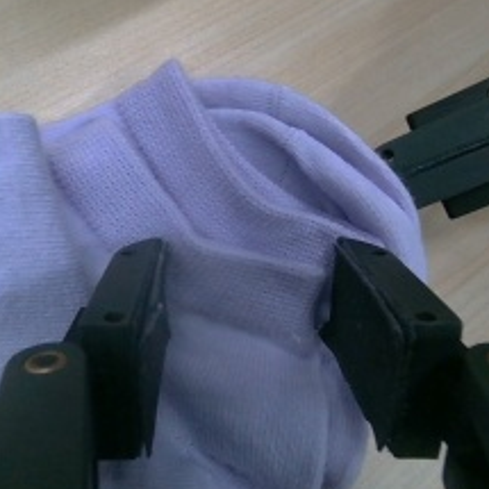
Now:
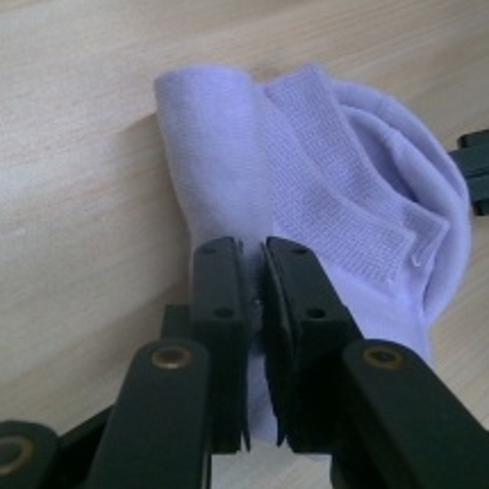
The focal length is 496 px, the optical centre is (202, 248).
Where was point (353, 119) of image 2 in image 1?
[240, 124]
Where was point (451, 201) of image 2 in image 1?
[382, 214]
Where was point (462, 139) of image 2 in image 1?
[409, 119]
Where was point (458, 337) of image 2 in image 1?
hidden
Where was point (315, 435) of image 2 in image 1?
on the gripper
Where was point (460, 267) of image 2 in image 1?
hidden
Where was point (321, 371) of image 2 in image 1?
on the gripper
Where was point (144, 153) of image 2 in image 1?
out of view
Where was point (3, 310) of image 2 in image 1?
out of view
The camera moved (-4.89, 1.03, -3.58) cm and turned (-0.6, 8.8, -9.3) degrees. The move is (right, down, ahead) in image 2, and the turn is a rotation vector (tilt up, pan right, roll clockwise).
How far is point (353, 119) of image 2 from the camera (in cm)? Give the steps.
In image 1: (240, 124)
Lens distortion: small
Without the rotation = (240, 124) rotated by (0.6, -8.8, 9.3) degrees = (184, 120)
Parallax in x = 184 − 353 = -169 px
Pixels from centre = 184 − 202 = -18 px
Depth = (focal length × move right − pixels from centre × move ahead) / parallax = (496 × (-4.89) − (-18) × (-3.58)) / (-169) = (-2425.44 − 64.44) / (-169) = -2489.88 / (-169) = 14.7 cm
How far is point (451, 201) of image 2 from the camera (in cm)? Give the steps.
In image 1: (382, 214)
Lens distortion: small
Without the rotation = (382, 214) rotated by (0.6, -8.8, 9.3) degrees = (303, 233)
Parallax in x = 303 − 451 = -148 px
Pixels from centre = 303 − 202 = 101 px
Depth = (focal length × move right − pixels from centre × move ahead) / parallax = (496 × (-4.89) − 101 × (-3.58)) / (-148) = (-2425.44 − (-361.58)) / (-148) = -2063.86 / (-148) = 13.9 cm
